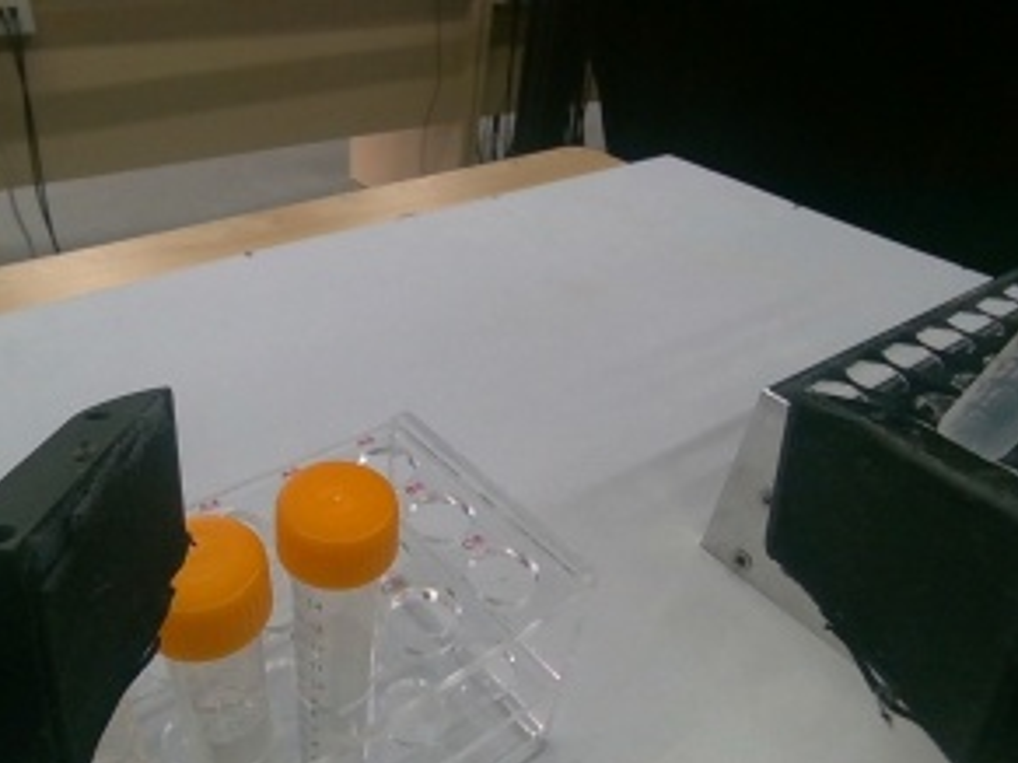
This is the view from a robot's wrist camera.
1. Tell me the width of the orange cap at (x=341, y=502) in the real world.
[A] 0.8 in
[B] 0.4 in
A
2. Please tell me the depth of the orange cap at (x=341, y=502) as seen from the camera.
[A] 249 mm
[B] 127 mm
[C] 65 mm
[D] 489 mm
B
